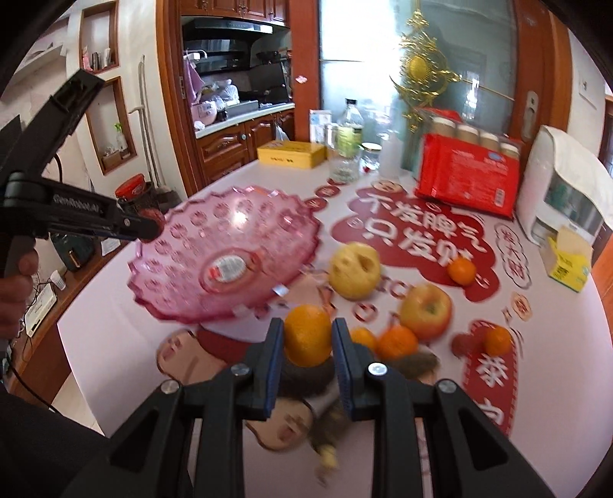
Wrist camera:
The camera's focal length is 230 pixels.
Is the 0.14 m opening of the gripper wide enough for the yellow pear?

yes

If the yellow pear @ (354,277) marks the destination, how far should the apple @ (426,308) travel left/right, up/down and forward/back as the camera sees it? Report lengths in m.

left: 0.074 m; up: 0.032 m; forward: 0.040 m

